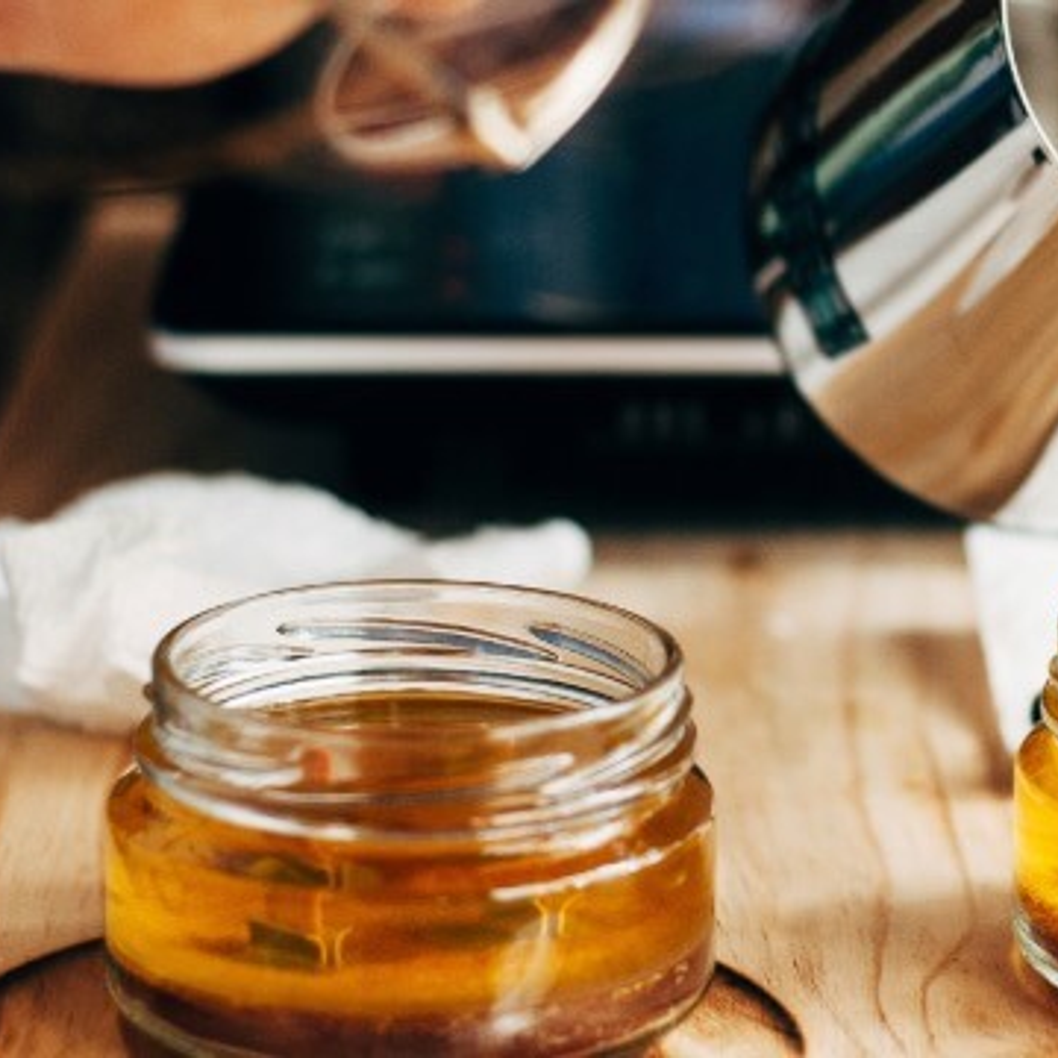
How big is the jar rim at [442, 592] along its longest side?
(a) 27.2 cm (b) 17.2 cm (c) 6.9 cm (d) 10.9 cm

(c) 6.9 cm

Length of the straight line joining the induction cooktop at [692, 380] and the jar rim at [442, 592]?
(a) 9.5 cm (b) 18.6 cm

(b) 18.6 cm

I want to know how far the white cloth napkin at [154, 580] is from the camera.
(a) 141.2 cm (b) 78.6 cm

(b) 78.6 cm

